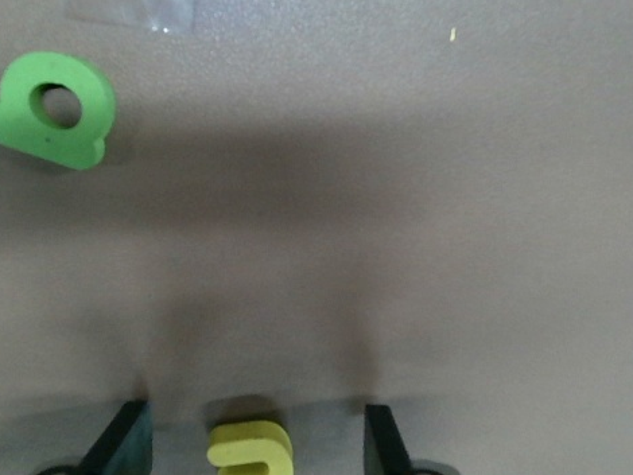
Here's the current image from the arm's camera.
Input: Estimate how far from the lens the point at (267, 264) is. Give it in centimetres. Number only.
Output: 14.2
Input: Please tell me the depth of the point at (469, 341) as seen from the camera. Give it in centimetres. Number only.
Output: 15.6
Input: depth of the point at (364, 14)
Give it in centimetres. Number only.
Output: 12.5
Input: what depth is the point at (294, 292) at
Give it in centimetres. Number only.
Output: 14.6
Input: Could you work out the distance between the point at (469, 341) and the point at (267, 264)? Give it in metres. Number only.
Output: 0.065
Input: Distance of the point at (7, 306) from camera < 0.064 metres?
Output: No.
